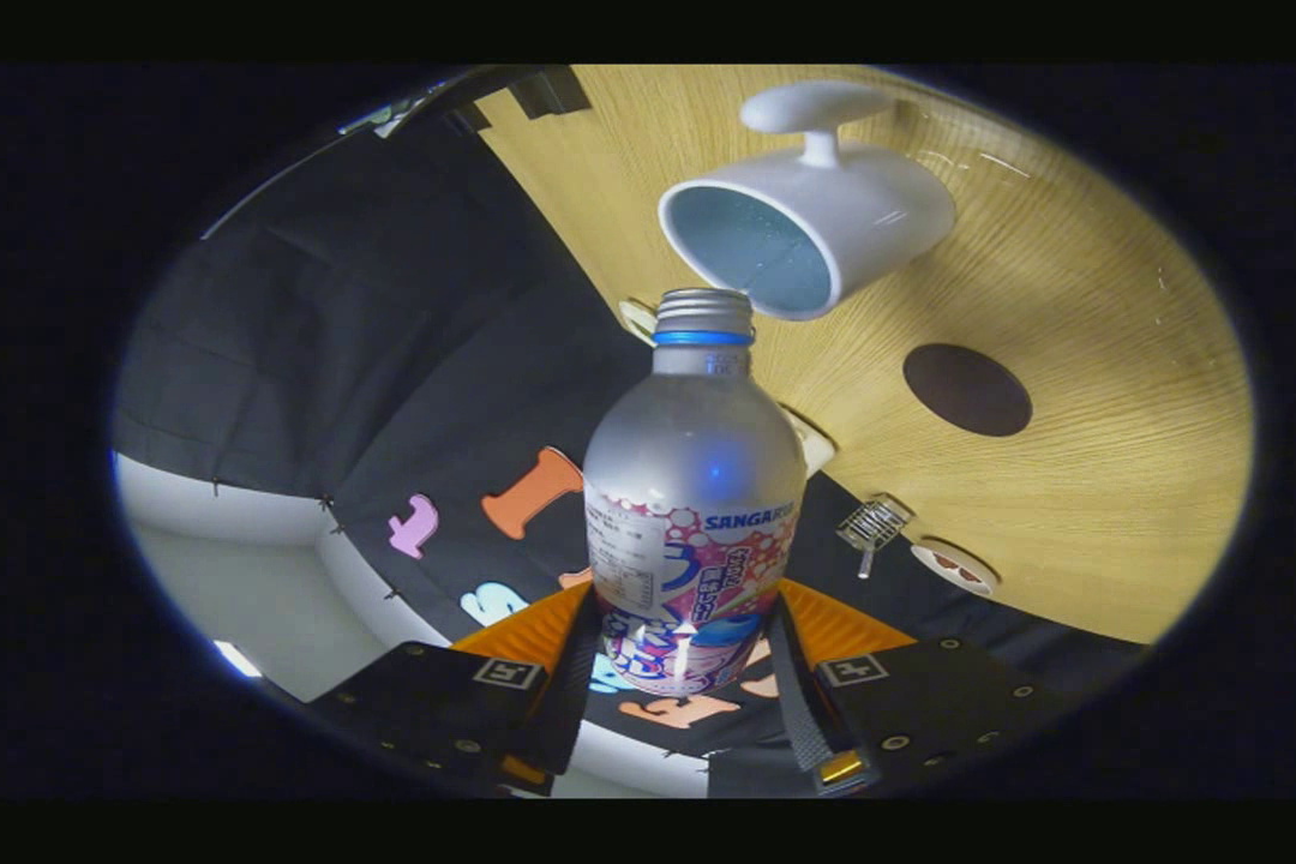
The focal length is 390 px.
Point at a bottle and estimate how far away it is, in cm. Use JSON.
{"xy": [694, 454], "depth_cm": 9.0}
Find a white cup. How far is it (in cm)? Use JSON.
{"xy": [807, 220], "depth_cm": 8.5}
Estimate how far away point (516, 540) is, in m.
0.796
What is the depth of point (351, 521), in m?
0.831
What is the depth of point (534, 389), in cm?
81.2
